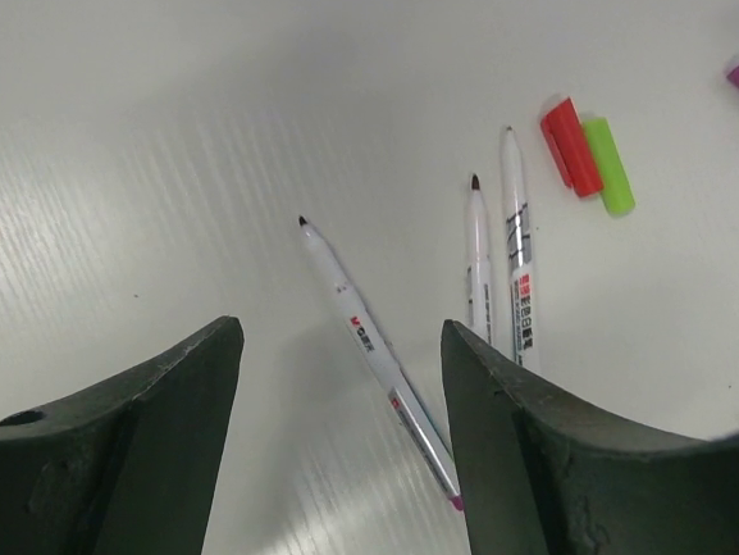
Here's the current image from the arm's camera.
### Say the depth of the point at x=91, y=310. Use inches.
approx. 7.2 inches

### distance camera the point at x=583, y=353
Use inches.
approx. 8.5 inches

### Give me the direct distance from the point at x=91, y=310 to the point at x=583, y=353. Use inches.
approx. 7.8 inches

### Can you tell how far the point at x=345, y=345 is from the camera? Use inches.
approx. 7.8 inches

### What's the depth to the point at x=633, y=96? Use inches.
approx. 8.9 inches

